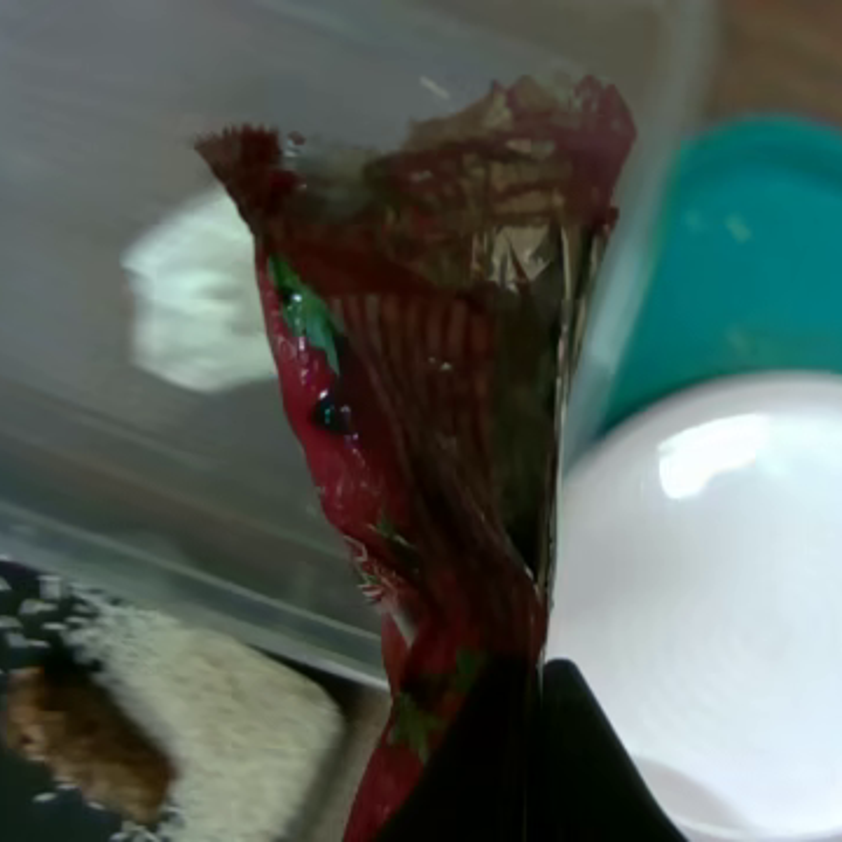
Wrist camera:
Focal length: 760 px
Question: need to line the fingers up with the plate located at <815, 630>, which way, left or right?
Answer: right

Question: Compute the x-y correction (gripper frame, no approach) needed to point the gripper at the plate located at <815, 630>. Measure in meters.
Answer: 0.102 right / 0.115 down

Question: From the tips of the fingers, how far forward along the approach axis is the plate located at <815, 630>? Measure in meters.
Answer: 0.143

